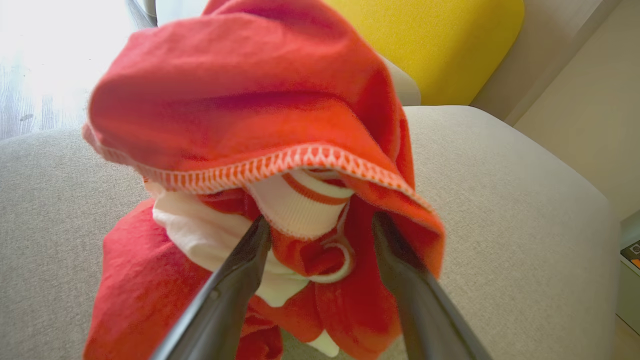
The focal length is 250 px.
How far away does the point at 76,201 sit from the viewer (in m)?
0.550

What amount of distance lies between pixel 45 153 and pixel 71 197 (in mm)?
182

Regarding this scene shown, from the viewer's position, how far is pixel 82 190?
57.2cm

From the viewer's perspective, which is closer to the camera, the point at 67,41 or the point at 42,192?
the point at 42,192

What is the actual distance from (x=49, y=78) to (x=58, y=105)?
0.188 metres

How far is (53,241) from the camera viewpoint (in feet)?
1.567

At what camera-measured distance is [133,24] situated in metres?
1.261

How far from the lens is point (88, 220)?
0.529 meters

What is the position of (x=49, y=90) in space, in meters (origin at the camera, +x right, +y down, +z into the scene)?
(-0.888, -0.291, 0.771)

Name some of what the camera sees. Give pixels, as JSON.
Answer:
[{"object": "clothing", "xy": [240, 90]}]

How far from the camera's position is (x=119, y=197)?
23.15 inches

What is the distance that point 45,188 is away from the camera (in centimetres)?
54.8

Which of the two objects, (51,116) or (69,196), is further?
(51,116)

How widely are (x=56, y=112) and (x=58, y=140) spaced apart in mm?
141

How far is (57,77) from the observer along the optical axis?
830 millimetres

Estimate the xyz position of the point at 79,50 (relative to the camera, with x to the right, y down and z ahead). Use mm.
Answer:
(-998, -536, 983)

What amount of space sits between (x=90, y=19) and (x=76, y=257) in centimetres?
140.1

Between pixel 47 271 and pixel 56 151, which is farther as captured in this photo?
pixel 56 151
